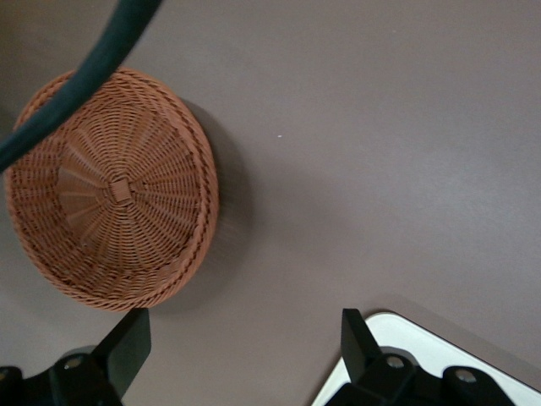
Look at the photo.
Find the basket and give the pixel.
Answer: (109, 191)
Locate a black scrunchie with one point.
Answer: There isn't a black scrunchie in this view.
